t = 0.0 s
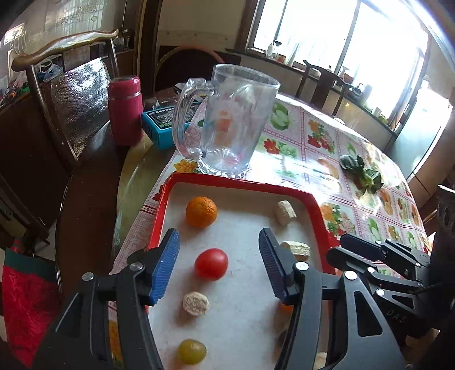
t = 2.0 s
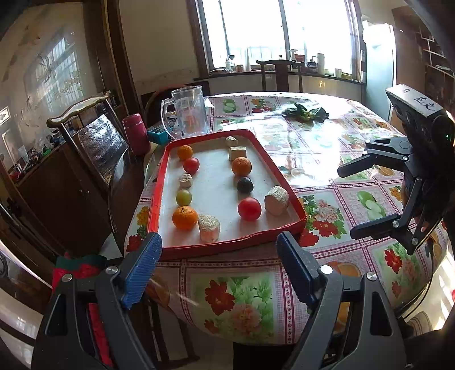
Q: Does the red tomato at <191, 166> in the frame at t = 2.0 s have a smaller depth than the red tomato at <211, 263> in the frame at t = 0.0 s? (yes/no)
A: no
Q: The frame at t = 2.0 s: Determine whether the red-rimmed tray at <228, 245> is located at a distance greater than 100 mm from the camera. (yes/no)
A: yes
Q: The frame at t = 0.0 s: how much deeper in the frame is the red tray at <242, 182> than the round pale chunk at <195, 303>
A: approximately 92 mm
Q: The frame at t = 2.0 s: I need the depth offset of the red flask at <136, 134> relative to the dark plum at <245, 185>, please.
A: approximately 223 mm
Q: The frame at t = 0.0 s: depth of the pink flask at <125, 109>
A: approximately 259 mm
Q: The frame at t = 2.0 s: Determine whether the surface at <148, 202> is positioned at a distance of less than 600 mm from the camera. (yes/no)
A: yes
